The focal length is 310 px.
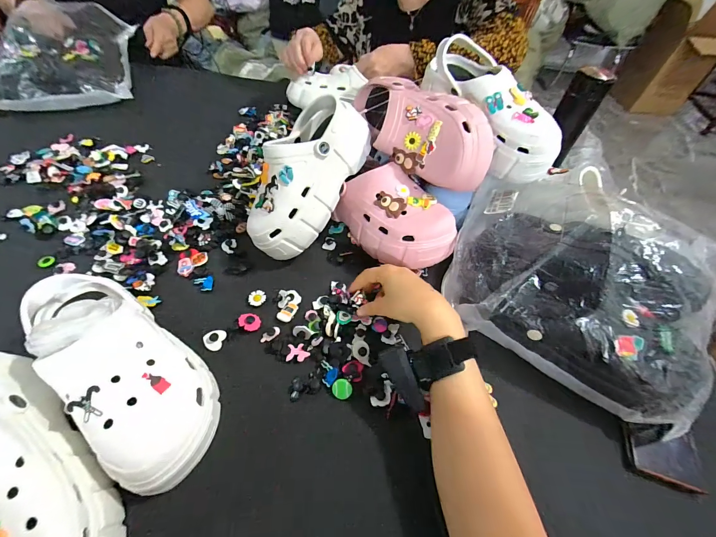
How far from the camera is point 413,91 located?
1.512ft

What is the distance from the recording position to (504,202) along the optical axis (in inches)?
18.55

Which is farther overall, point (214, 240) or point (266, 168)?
point (214, 240)

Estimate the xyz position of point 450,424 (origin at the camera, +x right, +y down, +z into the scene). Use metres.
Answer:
(0.090, 0.152, 0.304)

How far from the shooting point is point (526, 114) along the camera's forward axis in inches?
17.16

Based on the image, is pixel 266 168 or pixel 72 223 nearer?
pixel 266 168

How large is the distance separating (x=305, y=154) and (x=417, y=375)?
1.039 feet

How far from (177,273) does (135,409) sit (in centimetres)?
23.1

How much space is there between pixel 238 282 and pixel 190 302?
68 millimetres

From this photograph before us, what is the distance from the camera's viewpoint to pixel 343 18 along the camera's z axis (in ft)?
2.863

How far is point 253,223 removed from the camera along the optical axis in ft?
1.454

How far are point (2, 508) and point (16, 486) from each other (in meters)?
0.015

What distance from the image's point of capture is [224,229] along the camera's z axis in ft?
1.712

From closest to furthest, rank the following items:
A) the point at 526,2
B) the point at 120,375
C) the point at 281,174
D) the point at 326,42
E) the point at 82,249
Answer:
the point at 120,375 < the point at 281,174 < the point at 82,249 < the point at 326,42 < the point at 526,2

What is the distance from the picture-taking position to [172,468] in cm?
27.9

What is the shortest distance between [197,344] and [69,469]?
156 millimetres

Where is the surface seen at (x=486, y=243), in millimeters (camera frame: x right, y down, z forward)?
(173, -34, 421)

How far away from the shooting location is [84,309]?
0.298m

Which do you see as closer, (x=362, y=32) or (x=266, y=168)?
(x=266, y=168)

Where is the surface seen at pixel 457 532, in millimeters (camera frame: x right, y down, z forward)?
(88, 231, 274)

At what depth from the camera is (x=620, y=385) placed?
35.1cm

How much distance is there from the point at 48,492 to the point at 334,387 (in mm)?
254

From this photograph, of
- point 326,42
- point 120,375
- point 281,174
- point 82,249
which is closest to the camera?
point 120,375
